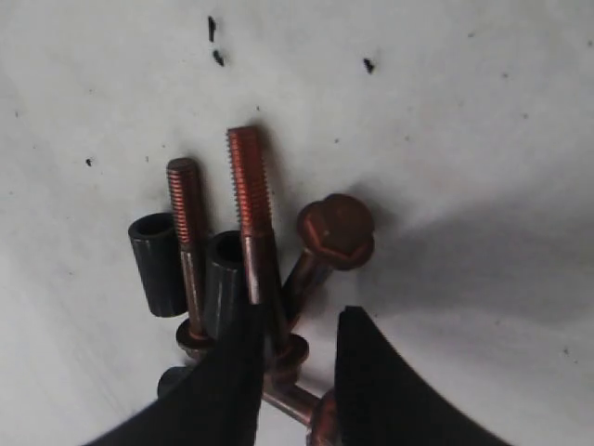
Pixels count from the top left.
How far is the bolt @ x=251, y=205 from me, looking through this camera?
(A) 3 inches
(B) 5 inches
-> B
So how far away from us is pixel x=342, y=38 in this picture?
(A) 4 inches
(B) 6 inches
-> A
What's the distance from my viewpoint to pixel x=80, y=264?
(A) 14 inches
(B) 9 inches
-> B
